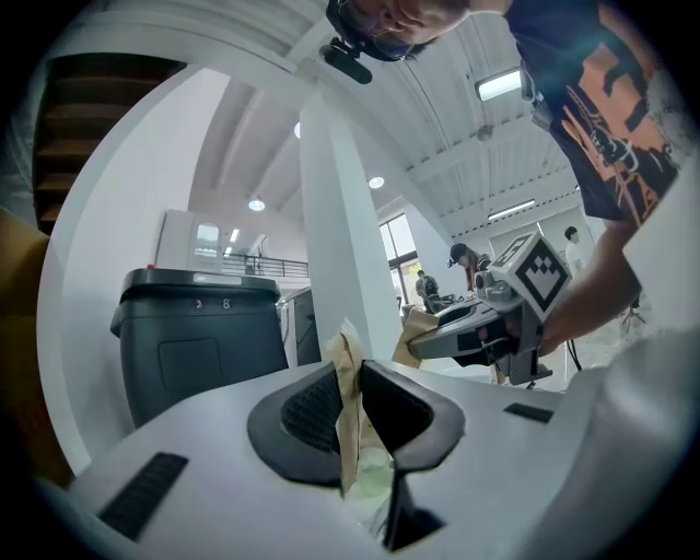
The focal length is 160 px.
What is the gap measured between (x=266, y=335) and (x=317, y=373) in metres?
0.52

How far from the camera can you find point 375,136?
137.9cm

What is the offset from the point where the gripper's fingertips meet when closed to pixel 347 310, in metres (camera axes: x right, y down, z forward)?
(-0.020, 0.041, 0.385)

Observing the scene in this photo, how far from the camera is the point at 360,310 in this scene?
461mm

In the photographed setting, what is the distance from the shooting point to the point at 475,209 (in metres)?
3.08

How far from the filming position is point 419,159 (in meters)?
1.78

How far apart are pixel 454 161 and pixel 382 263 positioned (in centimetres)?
211.4

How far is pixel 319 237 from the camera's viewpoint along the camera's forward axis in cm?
60.0

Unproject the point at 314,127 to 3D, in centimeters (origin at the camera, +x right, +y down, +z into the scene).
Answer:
(-20.2, -83.4, 70.7)

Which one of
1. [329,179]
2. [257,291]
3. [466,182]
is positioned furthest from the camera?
[466,182]

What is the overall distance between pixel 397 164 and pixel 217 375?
2341 mm

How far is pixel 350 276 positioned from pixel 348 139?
77.4 centimetres

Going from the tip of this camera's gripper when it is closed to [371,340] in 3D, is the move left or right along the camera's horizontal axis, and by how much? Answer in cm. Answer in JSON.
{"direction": "right", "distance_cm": 4.7}

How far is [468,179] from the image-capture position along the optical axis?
2.22m

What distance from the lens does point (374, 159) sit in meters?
1.51

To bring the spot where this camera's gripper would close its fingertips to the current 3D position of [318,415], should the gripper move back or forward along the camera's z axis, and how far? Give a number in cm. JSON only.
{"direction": "back", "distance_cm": 3.4}

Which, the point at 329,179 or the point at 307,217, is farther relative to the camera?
the point at 307,217

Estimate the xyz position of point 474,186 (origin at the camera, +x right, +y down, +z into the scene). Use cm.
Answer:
(224.4, -169.5, 237.7)

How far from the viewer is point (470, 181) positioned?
224.0 cm

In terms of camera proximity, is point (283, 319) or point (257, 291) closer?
point (257, 291)

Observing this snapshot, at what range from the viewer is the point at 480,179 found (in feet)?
7.24

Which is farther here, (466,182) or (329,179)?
(466,182)

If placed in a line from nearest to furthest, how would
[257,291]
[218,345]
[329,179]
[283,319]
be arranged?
1. [218,345]
2. [257,291]
3. [329,179]
4. [283,319]

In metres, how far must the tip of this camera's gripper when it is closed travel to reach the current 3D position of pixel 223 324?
0.47

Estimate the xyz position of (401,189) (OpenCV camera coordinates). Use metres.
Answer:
(0.685, -1.210, 2.027)

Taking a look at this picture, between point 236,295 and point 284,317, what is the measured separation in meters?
0.61

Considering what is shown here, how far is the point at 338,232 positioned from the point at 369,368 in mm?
487
